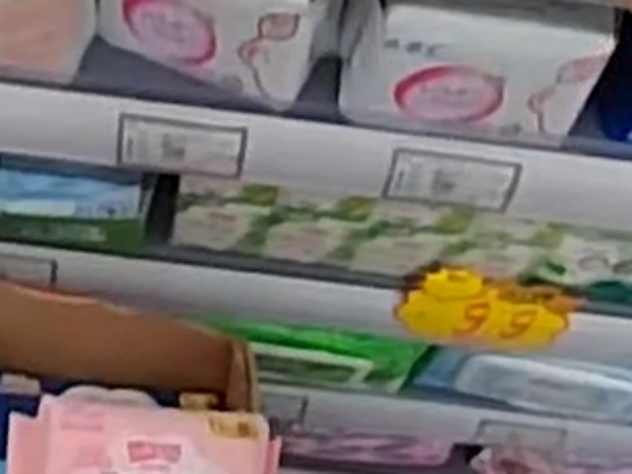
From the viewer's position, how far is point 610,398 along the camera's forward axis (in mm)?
1012

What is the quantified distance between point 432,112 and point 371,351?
12.00 inches

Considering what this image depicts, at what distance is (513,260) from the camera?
84.9 centimetres

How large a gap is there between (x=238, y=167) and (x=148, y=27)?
8.6 cm

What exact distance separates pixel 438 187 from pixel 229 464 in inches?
7.64

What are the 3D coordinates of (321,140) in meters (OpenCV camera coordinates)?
(0.002, -0.048, 0.715)

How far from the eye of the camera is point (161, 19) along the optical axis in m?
0.674

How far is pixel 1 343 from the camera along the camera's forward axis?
78.4 centimetres

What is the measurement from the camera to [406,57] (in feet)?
2.144

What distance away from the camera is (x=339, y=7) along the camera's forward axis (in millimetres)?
700

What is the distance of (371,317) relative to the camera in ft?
2.997

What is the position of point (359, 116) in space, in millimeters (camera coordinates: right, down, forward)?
(21, -59, 711)

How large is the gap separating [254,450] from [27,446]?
106mm

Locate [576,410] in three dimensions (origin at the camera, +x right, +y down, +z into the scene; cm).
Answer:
(18.9, 12.7, 104.6)

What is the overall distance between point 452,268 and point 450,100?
18.6cm

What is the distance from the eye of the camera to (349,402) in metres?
1.080

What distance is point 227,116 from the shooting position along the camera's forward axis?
2.320 ft
